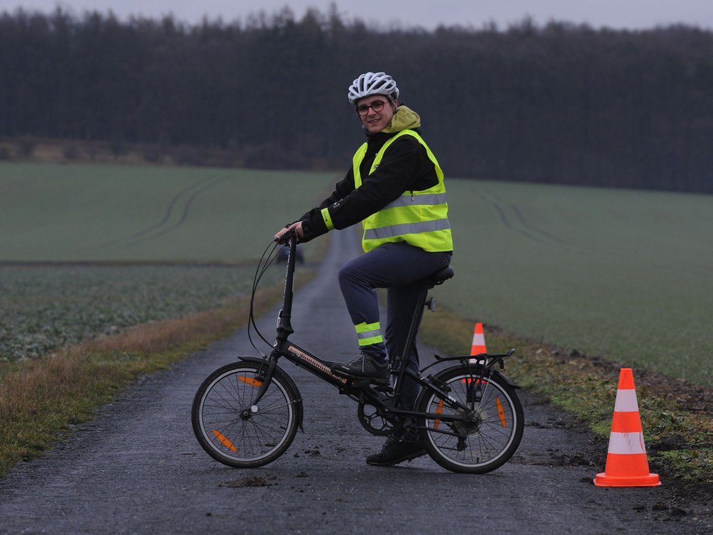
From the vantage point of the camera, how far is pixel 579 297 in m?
67.7

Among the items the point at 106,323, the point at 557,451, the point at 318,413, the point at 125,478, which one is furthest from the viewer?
the point at 106,323

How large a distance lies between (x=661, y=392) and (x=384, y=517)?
10884 millimetres

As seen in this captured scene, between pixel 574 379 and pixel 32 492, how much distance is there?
1200cm

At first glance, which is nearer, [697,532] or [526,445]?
[697,532]

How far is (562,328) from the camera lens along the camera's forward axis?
140 feet

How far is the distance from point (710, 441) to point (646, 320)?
3545 cm

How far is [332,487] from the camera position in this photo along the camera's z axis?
11086mm

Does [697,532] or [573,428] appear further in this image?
[573,428]

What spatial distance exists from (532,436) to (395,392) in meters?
3.40

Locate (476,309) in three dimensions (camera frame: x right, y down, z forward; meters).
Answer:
(3.25, 1.13, 53.81)

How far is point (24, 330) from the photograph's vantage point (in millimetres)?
33156

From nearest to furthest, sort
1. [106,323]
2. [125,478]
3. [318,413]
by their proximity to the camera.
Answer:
[125,478] → [318,413] → [106,323]

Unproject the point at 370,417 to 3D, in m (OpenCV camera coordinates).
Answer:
(0.09, 0.95, 12.57)

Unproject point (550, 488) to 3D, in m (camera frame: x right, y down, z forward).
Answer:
(1.13, 1.29, 11.54)

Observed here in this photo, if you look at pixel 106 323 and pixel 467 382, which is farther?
pixel 106 323

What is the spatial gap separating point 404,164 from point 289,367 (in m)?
14.3

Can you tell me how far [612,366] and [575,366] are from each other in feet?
3.84

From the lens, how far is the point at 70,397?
57.5 feet

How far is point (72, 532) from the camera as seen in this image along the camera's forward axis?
9.02 metres

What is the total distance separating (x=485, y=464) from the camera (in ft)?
41.5

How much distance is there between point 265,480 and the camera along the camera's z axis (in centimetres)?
1152

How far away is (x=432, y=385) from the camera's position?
12672 mm
